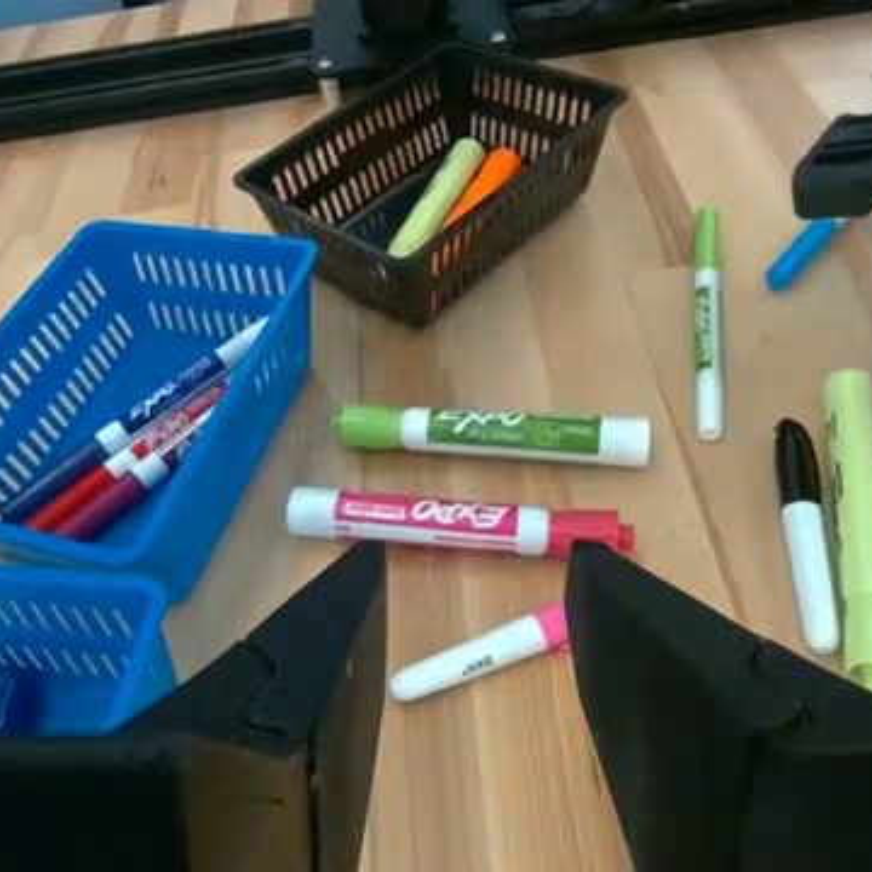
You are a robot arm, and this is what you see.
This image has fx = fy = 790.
In a mirrored copy of the camera image, which side of the pink marker at pixel (439, 521) would the green marker at pixel (606, 439) appear on: right or left?
Answer:
left
Which way would a fan aimed from the green marker at pixel (606, 439) at the pink marker at pixel (439, 521) push the air, right or left as seen by the camera?
Answer:
left
